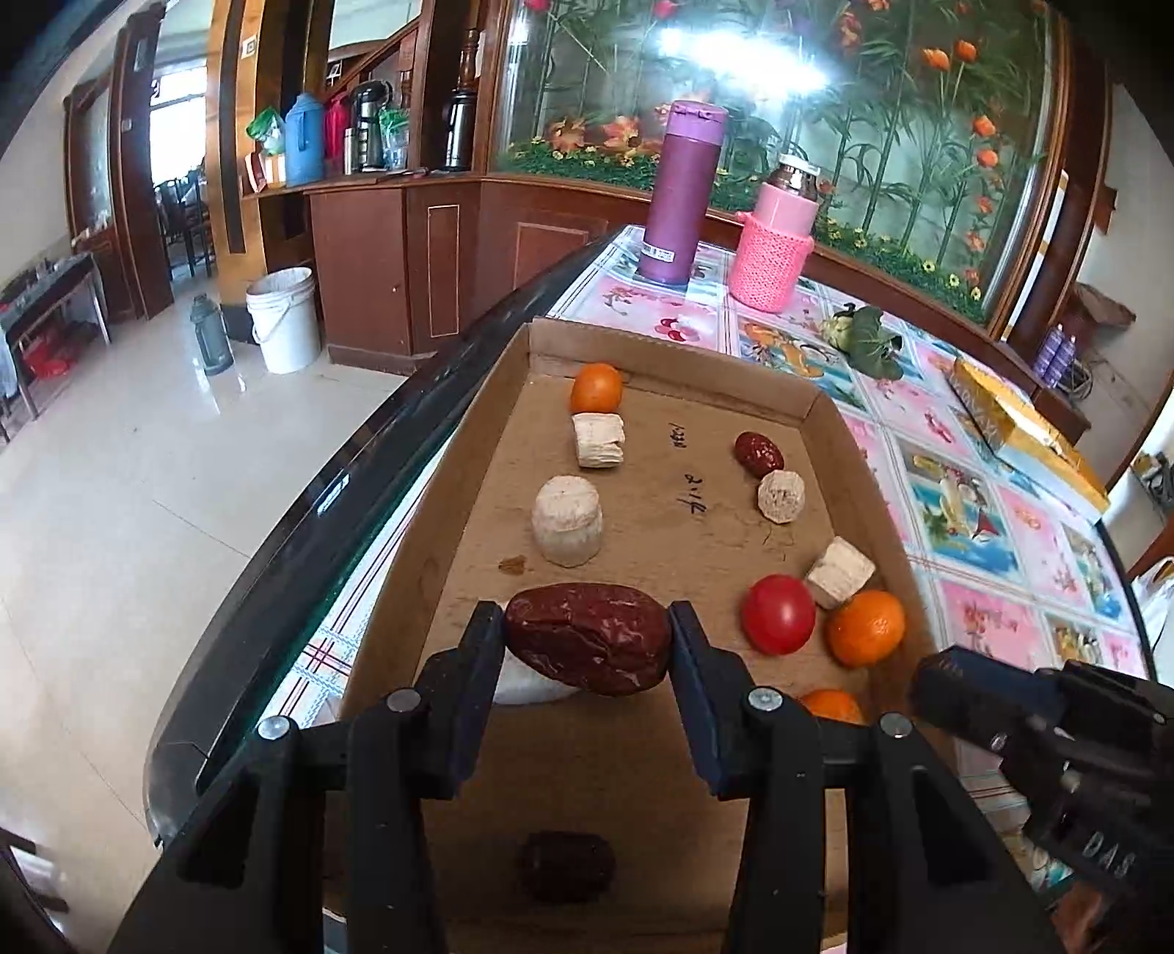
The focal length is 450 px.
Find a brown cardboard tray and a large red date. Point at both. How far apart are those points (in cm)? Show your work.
Brown cardboard tray: at (661, 353), depth ≈ 27.4 cm
Large red date: at (588, 643), depth ≈ 10.5 cm
Gap across the image ≈ 13.4 cm
Depth gap = 27.4 - 10.5 = 16.9 cm
Straight-line distance = √(gap across the image² + depth gap²) = √(13.4² + 16.9²) = 21.6 cm
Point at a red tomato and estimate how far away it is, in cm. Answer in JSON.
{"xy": [778, 615], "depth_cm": 15.5}
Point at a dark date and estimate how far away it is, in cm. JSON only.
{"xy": [566, 867], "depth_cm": 9.2}
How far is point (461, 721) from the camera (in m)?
0.07
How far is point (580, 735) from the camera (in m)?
0.14
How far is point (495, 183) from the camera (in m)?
1.14
